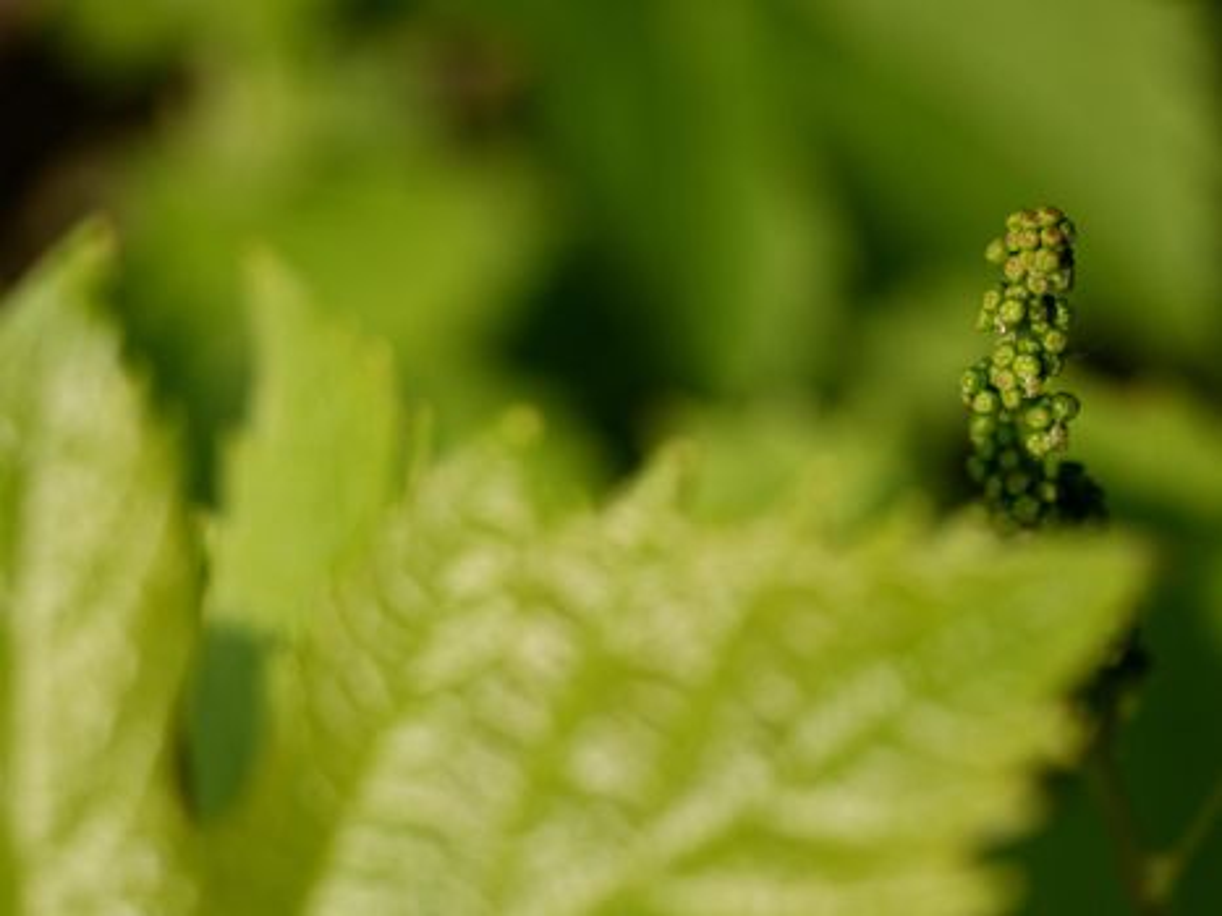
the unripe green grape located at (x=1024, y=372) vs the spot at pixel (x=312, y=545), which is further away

That would be the spot at pixel (x=312, y=545).

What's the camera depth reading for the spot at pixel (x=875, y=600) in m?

It's roughly 0.329 m from the lens.

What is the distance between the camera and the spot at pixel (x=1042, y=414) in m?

I'd say 0.332 m.

